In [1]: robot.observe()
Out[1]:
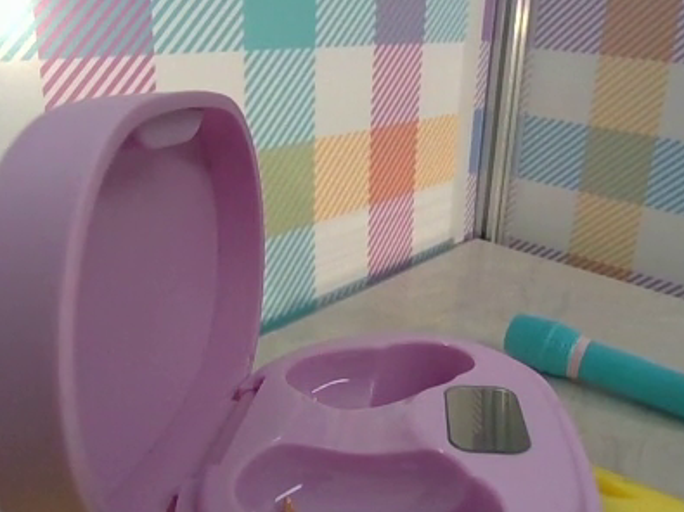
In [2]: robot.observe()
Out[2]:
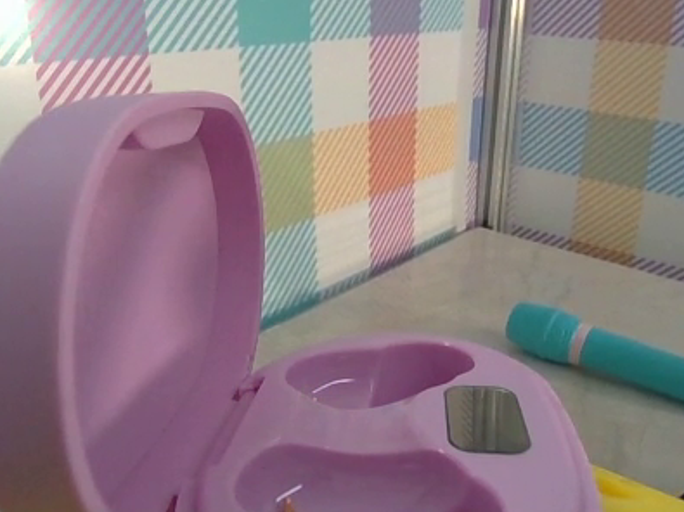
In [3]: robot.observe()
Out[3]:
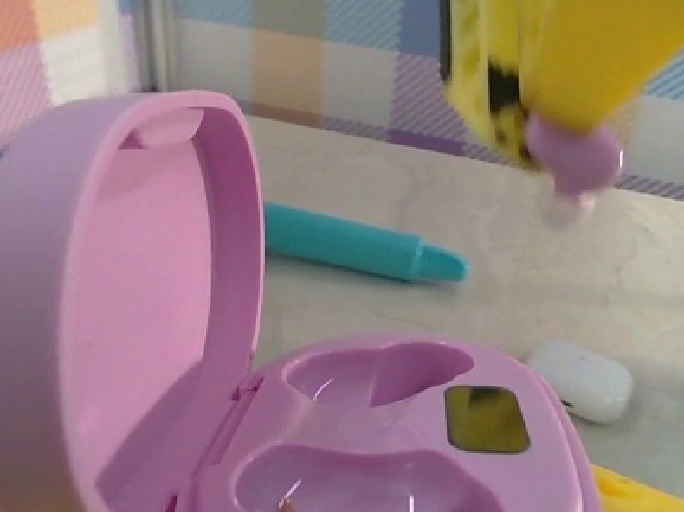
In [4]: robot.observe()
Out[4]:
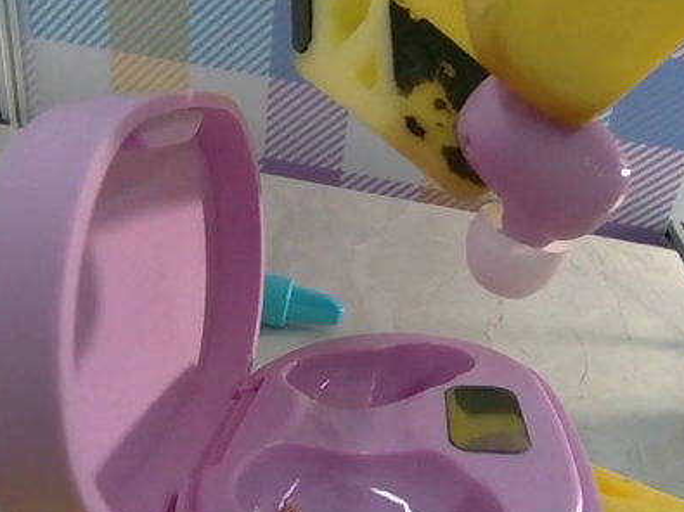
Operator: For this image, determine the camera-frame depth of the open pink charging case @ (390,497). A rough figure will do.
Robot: Approx. 7 centimetres
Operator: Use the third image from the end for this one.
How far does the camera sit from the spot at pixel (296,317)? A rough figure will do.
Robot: Approx. 67 centimetres
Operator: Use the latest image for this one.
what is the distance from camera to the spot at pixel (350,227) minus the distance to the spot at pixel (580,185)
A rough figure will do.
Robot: Approx. 52 centimetres
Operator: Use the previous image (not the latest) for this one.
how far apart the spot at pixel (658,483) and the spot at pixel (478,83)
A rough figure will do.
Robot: Approx. 28 centimetres
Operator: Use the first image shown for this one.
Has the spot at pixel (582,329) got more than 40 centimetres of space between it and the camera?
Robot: Yes
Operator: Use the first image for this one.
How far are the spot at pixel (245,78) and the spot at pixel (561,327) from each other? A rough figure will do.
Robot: Approx. 35 centimetres
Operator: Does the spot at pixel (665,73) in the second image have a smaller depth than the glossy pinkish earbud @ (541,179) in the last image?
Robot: No
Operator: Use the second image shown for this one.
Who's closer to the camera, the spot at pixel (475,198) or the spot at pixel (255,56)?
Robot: The spot at pixel (255,56)
